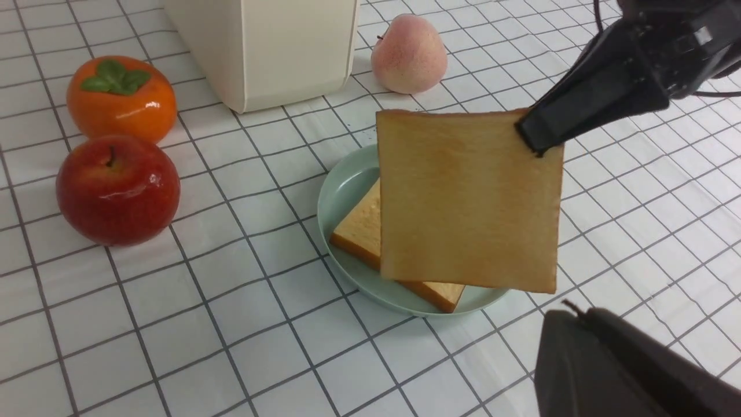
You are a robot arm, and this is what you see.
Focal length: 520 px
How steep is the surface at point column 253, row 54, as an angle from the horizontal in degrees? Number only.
90
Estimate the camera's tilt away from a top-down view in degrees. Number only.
41
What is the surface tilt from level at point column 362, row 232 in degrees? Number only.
3
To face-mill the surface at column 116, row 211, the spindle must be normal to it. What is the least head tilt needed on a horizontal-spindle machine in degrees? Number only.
28
